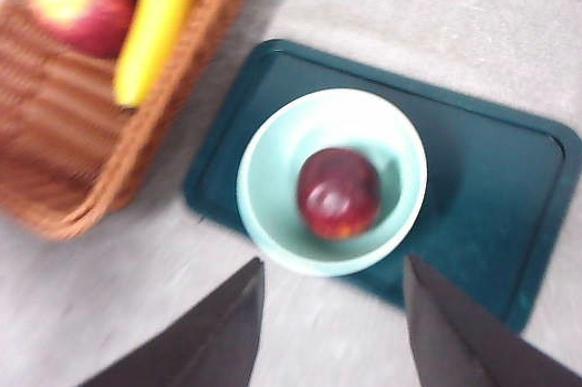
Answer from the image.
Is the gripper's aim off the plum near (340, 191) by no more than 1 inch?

no

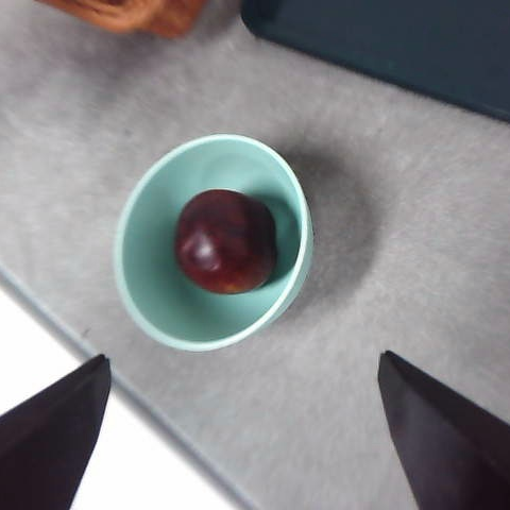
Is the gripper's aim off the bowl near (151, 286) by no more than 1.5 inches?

no

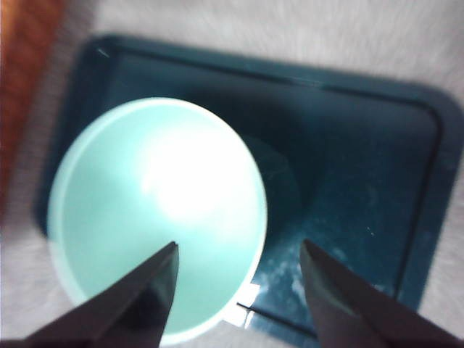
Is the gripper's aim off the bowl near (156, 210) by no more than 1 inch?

no

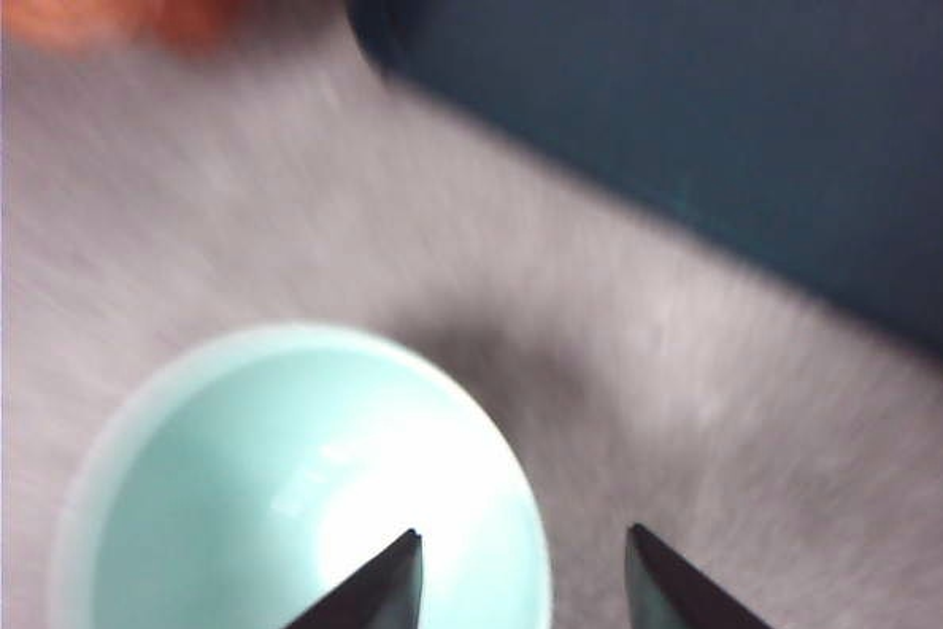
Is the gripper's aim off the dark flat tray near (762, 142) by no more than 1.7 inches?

no

